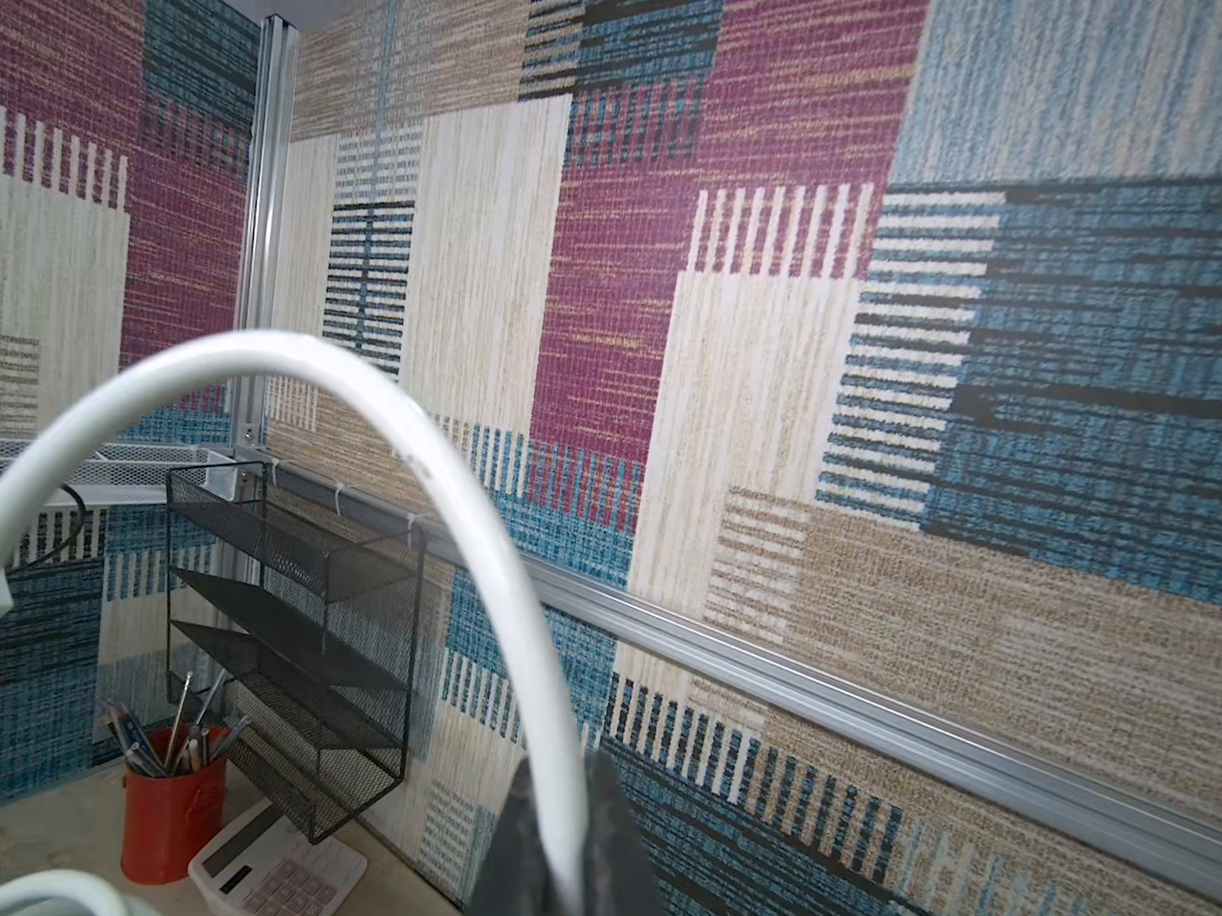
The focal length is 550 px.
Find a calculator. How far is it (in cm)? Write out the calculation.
Position in the image: (275, 885)
Endpoints: (214, 839), (333, 912)
Size in pixels = sqrt((333 - 214)**2 + (912 - 839)**2) = 140 px
Real size ~ 14.9 cm
Depth = focal length * real size / size in pixels = 550 * 14.9 / 140 = 58.5 cm
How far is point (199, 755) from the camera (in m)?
0.581
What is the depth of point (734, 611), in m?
0.468
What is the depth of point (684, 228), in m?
0.468
